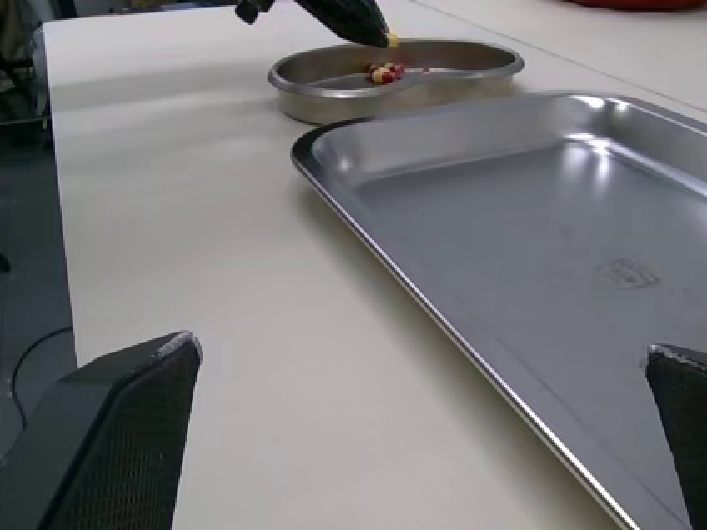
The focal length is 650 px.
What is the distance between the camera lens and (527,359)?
21.6 centimetres

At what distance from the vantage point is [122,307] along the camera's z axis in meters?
0.253

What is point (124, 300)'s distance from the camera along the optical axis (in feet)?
0.844

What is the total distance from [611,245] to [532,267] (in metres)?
0.041

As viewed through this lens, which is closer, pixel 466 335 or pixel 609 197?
pixel 466 335

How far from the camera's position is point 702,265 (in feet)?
0.866

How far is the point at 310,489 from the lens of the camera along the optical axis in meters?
0.171

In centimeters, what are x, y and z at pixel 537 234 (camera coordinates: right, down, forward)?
(8.2, -1.4, 29.1)

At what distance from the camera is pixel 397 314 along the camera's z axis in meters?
0.242

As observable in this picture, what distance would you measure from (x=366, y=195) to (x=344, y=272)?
0.069 meters

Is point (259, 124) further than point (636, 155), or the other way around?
point (259, 124)

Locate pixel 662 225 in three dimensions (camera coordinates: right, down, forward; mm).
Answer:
(141, -18, 294)

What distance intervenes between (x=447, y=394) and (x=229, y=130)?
0.889ft

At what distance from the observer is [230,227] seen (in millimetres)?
307

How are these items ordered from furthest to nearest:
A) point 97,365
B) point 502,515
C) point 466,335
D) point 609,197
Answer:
1. point 609,197
2. point 466,335
3. point 502,515
4. point 97,365

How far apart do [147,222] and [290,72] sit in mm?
186

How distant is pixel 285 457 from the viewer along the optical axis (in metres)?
0.181

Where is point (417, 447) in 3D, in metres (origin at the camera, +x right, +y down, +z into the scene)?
(0.018, 0.052, 0.183)

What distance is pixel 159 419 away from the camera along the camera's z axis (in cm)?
8.4

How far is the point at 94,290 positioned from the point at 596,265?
20.4 cm

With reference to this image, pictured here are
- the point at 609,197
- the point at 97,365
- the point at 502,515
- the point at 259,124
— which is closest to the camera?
the point at 97,365

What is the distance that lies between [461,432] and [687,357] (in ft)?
0.348

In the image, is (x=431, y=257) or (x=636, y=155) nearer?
(x=431, y=257)
